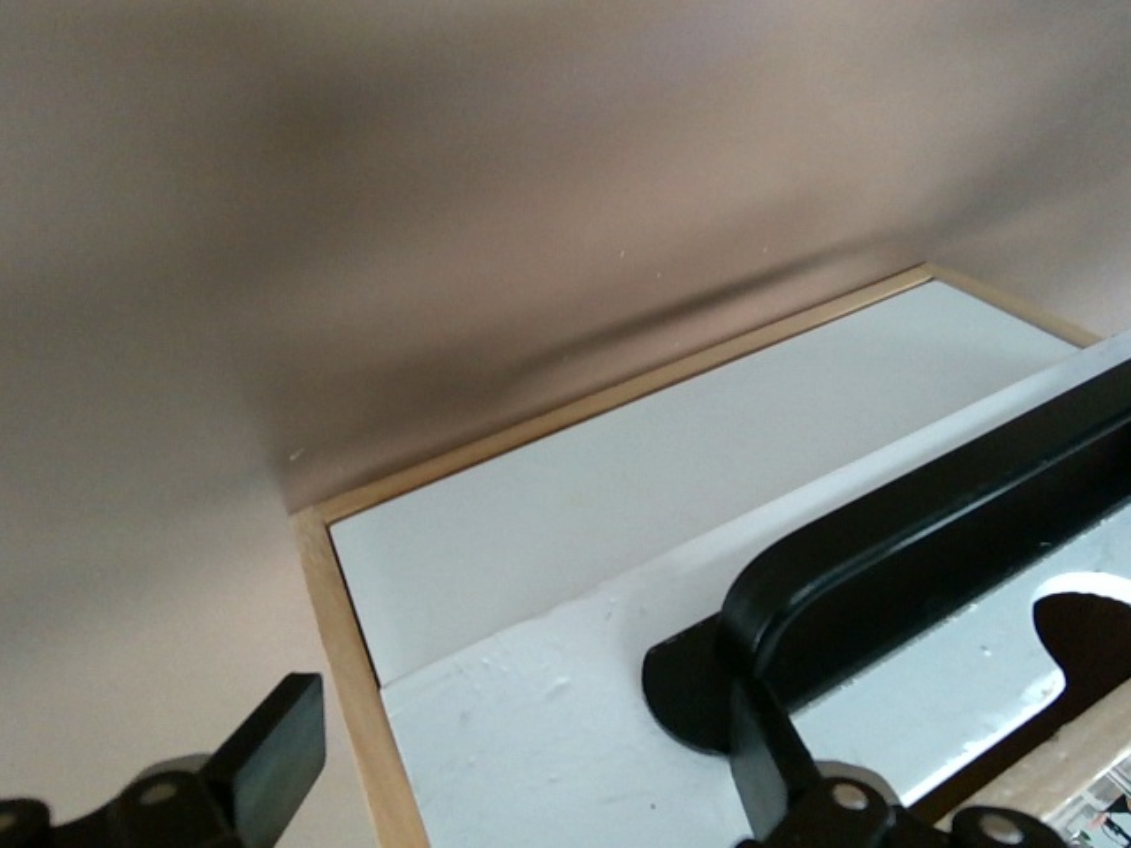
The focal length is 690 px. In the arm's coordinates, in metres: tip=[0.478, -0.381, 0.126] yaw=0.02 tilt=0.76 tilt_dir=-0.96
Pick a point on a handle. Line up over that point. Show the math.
Handle: pixel (919, 530)
Spot straight below the gripper: (374, 398)
Offset right in the picture ≈ 0.100 m
Offset up in the picture ≈ 0.024 m (measured parallel to the ground, though from here the point appears below the landing spot)
Picture right, in the arm's axes = (cos(yaw), sin(yaw)) = (cos(0.02), sin(0.02)) = (1.000, 0.020)
Picture up, in the arm's axes = (-sin(yaw), cos(yaw)) = (-0.020, 1.000)
Move = offset right × picture right + offset up × picture up = 0.100 × (1.000, 0.020) + 0.024 × (-0.020, 1.000) = (0.100, 0.026) m
New position = tip + move = (0.478, -0.381) + (0.100, 0.026) = (0.578, -0.355) m
Distance to move = √(0.100² + 0.026²) = 0.103 m
Lined up before moving (within 0.02 m)? 0.103 ≥ 0.02, so no
